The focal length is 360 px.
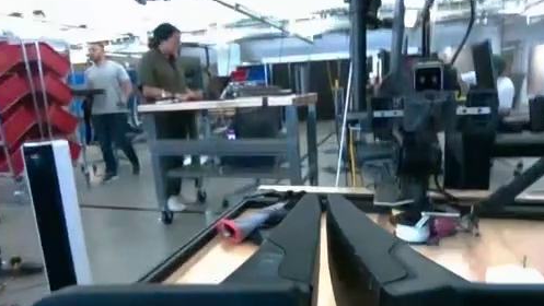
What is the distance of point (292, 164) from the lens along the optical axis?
2.635 m

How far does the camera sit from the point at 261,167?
9.079ft

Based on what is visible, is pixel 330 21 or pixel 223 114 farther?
pixel 330 21

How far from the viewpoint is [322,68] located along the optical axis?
3717 millimetres

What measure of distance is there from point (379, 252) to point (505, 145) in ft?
3.839

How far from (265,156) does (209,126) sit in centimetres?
58.7

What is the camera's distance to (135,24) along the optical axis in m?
4.165

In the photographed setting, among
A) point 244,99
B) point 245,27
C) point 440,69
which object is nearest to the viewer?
point 440,69

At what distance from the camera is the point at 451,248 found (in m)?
0.561

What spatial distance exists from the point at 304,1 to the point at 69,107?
2.763 m

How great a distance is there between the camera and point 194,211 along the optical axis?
9.902 ft

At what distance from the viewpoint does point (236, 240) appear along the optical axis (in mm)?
625

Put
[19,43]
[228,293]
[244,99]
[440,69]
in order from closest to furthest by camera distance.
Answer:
[228,293]
[440,69]
[244,99]
[19,43]

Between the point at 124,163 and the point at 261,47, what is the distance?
87.08 inches

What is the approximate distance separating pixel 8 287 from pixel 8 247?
2.009ft

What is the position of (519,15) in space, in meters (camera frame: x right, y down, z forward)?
(2.480, -1.378, 3.378)

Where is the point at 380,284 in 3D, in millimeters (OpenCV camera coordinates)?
(18, 22, 58)

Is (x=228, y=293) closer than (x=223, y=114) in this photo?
Yes

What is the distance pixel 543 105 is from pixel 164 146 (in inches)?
98.60

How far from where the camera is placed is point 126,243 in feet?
8.305

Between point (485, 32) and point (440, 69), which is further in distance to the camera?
point (485, 32)

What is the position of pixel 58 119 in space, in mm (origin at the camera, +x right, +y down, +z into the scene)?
(-2202, -346, 3750)

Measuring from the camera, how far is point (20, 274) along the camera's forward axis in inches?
86.96
